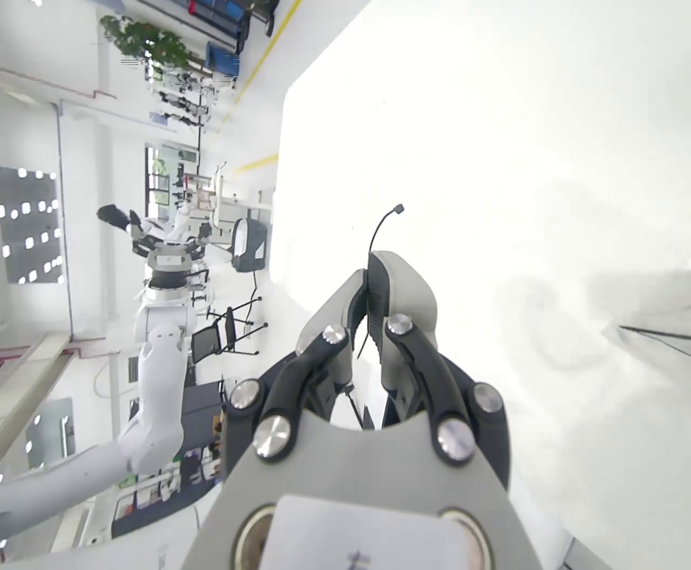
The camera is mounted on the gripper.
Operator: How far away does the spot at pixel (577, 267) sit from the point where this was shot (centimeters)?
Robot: About 19.0 cm from the camera.
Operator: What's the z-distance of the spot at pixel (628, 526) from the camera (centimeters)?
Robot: Somewhere near 16.3 cm.
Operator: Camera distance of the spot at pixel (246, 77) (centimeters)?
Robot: 369.6 cm or so.
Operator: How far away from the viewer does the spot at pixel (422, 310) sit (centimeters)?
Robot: Maybe 10.0 cm.
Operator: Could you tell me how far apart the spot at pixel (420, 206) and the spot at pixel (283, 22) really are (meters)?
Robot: Close to 3.578 m.
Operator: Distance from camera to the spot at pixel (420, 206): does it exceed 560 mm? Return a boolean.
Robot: false
